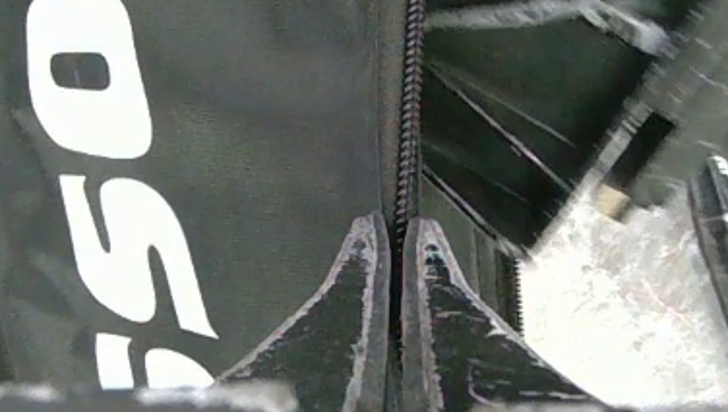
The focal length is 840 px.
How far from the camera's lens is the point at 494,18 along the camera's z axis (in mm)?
179

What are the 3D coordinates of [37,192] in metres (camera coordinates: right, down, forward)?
(-0.098, -0.005, 0.259)

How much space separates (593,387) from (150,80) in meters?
0.20

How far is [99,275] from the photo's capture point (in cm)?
25.8

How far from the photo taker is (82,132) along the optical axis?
0.25 metres

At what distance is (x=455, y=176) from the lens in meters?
0.20

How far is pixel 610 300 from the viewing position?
12.97 inches

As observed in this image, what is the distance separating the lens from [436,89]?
19.8cm

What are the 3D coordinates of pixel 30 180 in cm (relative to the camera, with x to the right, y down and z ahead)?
(-10.1, -0.8, 25.9)

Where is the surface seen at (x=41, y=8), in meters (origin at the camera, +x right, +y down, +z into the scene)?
(-0.094, -0.058, 0.245)

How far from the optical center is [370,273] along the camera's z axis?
117 mm

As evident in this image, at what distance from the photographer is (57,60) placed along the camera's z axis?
0.809ft

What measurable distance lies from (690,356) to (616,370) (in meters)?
0.04

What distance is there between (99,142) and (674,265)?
0.746 ft

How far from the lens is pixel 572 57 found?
179 millimetres
